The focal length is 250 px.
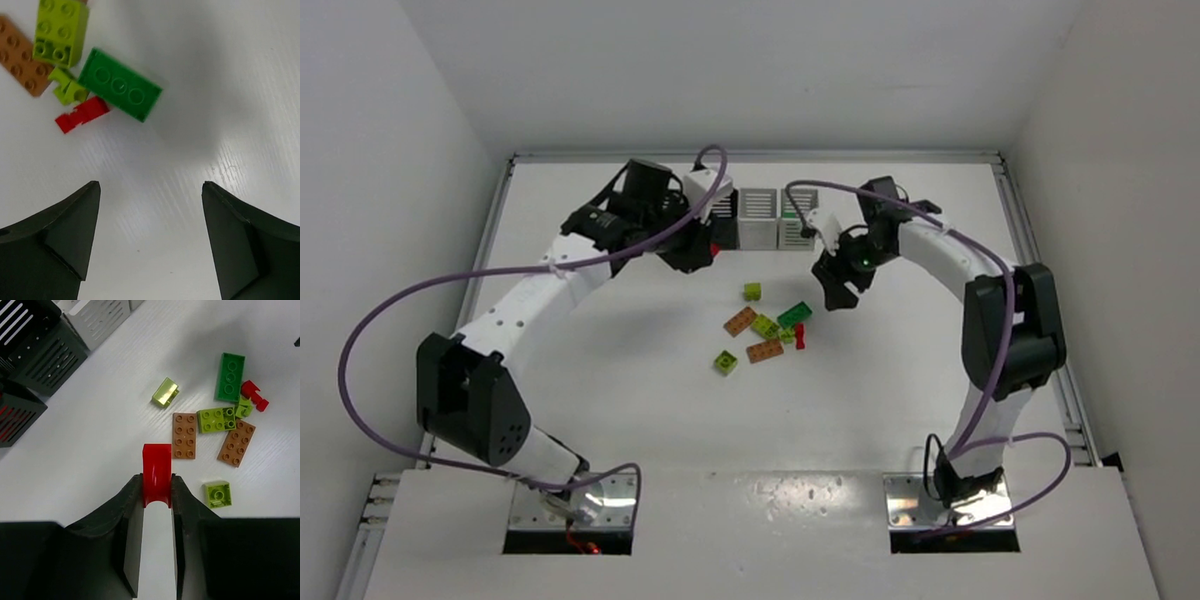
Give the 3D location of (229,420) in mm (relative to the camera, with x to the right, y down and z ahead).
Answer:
(109, -41, 329)

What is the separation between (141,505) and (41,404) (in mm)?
269

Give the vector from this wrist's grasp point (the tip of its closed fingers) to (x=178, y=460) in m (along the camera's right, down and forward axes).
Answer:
(0.036, -0.004, 0.194)

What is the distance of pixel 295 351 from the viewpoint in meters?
0.340

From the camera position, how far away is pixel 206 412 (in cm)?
32.0

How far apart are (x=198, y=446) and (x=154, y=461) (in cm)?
21.9

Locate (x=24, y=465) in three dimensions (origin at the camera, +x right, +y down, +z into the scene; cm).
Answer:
(-16.8, 2.1, 34.0)

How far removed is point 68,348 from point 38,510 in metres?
0.216

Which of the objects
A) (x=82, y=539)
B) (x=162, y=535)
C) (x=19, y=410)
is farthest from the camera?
(x=162, y=535)

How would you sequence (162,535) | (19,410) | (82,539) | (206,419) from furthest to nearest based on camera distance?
(162,535), (206,419), (19,410), (82,539)

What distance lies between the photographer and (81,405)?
0.338 m

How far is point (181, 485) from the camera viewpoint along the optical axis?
12.2 centimetres

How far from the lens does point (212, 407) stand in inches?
13.44

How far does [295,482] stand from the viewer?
349 millimetres

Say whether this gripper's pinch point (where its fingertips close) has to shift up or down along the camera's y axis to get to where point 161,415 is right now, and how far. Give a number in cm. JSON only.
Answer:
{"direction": "up", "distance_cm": 6.7}

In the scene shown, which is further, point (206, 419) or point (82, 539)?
point (206, 419)

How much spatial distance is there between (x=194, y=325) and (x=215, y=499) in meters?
0.242

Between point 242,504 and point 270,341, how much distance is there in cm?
23.9

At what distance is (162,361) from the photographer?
0.337 meters

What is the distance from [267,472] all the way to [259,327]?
8.28 inches

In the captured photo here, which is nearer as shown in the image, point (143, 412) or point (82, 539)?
point (82, 539)

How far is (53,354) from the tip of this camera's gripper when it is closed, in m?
0.194

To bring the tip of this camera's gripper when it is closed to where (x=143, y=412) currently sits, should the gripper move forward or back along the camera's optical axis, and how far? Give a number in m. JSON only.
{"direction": "forward", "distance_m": 0.191}

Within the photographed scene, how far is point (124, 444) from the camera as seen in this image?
34.1 cm

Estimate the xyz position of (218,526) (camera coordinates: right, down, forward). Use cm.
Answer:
(0.9, 1.0, 3.3)

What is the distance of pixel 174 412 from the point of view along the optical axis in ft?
1.110
